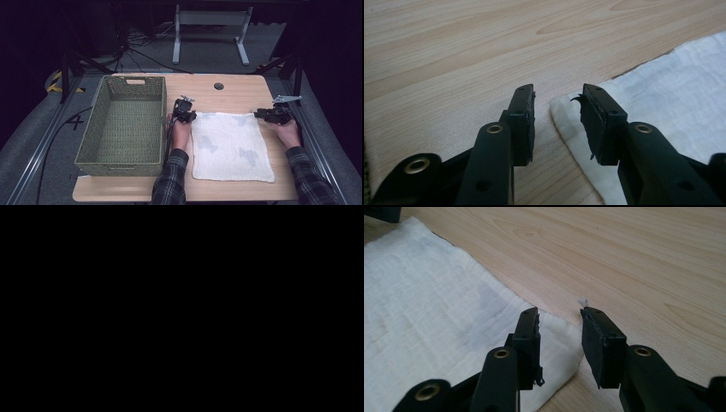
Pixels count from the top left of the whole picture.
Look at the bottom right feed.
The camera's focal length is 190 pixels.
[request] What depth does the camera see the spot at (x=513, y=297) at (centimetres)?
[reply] ~17.1 centimetres
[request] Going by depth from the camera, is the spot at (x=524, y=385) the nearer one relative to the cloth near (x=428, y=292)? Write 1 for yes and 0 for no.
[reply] 1
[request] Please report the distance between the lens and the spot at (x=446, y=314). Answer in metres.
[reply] ~0.168 metres
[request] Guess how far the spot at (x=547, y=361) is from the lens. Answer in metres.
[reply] ~0.136 metres
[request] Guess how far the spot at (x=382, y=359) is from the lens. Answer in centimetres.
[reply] ~14.9 centimetres
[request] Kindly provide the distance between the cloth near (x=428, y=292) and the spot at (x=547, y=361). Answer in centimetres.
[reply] ~13.9 centimetres
